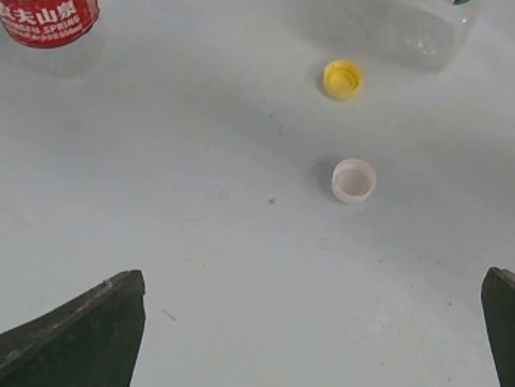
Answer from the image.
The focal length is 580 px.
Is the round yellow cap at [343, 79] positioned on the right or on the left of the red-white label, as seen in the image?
right

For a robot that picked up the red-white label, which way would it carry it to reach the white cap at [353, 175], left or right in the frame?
right

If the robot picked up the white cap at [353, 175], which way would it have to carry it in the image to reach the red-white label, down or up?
up

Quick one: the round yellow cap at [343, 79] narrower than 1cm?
No

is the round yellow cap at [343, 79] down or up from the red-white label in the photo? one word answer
down

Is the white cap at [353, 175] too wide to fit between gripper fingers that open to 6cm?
No

